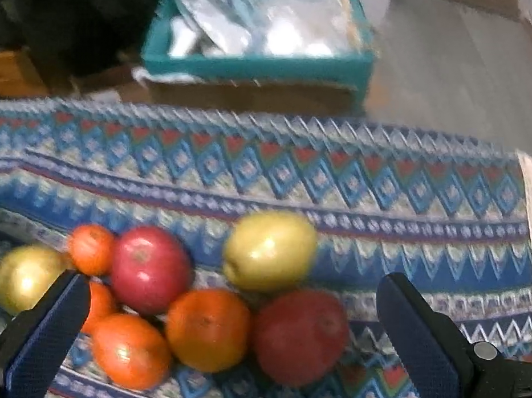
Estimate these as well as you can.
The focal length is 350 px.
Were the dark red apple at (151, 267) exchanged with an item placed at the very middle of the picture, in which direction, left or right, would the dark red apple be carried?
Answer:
right
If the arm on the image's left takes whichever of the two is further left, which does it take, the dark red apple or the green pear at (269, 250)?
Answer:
the dark red apple
